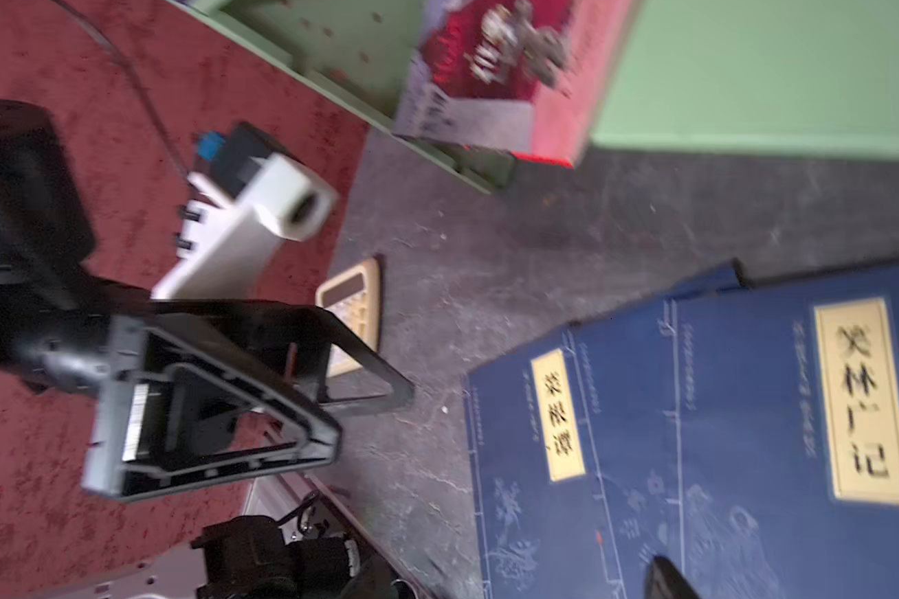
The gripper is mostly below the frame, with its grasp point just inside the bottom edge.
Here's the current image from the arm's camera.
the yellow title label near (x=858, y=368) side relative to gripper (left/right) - Right
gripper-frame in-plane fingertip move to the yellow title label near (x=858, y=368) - Right: 175mm, down: 34mm
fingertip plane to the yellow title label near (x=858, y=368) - 140mm
